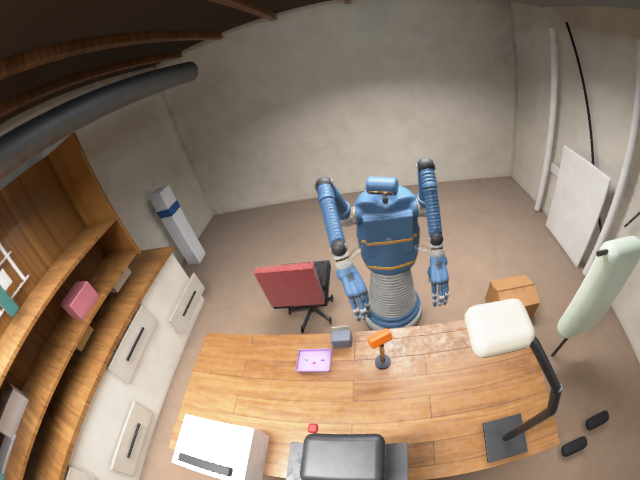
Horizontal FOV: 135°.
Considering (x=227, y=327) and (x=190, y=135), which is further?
(x=190, y=135)

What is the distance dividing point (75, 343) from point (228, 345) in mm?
1424

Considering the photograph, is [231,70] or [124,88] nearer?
[124,88]

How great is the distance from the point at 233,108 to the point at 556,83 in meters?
4.761

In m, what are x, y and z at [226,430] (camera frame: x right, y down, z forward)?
(-0.504, 1.026, 1.151)

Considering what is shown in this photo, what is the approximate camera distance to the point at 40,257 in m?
1.664

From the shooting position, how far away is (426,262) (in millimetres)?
3094

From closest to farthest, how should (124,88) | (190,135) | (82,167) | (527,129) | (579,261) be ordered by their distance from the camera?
1. (124,88)
2. (82,167)
3. (579,261)
4. (527,129)
5. (190,135)

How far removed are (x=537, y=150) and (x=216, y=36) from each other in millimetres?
5145

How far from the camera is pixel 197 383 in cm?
163.9

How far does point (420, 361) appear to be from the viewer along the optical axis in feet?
4.836

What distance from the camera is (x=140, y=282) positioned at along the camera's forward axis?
242.8cm

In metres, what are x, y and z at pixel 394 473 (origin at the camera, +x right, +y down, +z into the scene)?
(0.294, 0.922, 0.763)

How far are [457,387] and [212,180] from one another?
16.430 ft

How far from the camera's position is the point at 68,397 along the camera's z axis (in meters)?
1.343

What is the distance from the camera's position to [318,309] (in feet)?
9.601

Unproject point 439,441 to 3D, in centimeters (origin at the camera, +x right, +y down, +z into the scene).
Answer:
(63.2, 106.5, 105.9)

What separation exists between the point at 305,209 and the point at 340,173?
34.28 inches

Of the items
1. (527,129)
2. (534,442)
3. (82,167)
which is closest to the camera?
(534,442)

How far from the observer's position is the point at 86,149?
7.796 ft

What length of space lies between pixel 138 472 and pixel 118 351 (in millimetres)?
1320

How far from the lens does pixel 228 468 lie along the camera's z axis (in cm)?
94.4

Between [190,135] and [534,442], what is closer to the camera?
[534,442]
